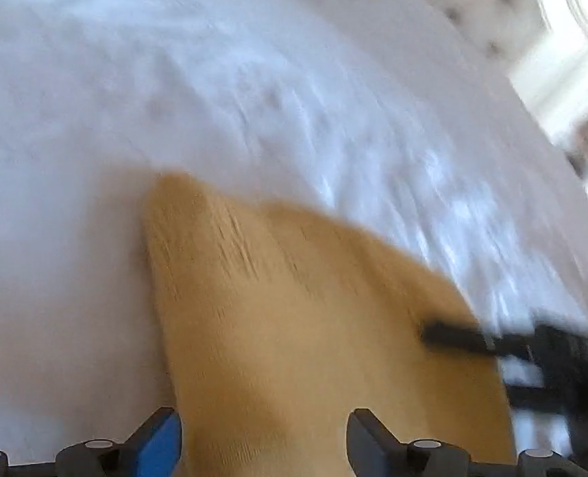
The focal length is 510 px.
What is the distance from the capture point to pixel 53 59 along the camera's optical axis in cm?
29.6

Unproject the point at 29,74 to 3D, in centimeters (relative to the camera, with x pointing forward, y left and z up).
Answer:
(27.0, 15.9, 10.6)

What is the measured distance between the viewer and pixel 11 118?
0.235 meters

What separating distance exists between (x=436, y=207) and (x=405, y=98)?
1.025 feet

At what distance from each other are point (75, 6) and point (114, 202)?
0.236 metres

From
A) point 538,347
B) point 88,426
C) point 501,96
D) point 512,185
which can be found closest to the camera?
point 88,426

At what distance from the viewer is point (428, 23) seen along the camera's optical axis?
44.48 inches

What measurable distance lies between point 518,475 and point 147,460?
0.080 metres

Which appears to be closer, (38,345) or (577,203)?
(38,345)

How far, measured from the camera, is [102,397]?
0.164m

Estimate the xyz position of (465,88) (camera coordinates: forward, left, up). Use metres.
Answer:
(1.033, -0.373, 0.334)

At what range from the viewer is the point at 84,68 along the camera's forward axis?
30.9 cm

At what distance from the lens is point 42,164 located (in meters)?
0.226

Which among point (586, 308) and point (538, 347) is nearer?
point (538, 347)

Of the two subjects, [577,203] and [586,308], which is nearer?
[586,308]

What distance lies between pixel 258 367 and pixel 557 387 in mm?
160

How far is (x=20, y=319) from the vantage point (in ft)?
0.540

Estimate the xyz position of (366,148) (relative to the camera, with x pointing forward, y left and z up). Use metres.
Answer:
(0.517, -0.075, 0.094)

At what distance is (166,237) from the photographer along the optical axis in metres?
0.205

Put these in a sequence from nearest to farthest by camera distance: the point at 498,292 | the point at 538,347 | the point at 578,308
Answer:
the point at 538,347
the point at 498,292
the point at 578,308

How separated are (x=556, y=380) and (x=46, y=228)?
0.253 m

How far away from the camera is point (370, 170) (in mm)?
483

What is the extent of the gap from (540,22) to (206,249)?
5.364 ft
